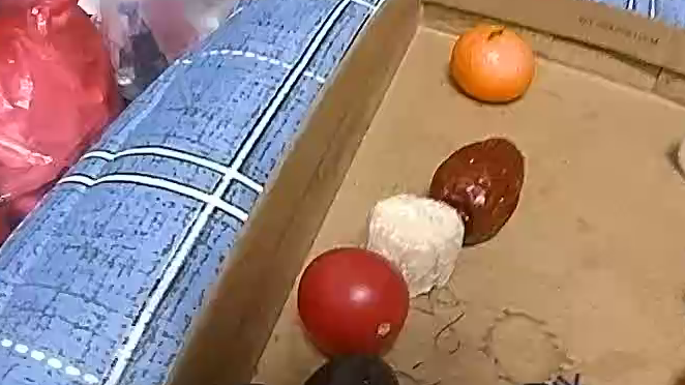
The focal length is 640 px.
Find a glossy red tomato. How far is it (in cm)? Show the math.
Position in the image: (350, 296)
Edge pixels: (297, 301), (408, 301)
Size in the image = 408 - 297 = 111 px
Actual size ≈ 2.9 cm
Distance from the camera = focal length · actual size / size in the image = 640 · 2.9 / 111 = 16.7 cm
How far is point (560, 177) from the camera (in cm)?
24.2
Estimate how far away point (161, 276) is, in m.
0.173
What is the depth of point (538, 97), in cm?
28.1
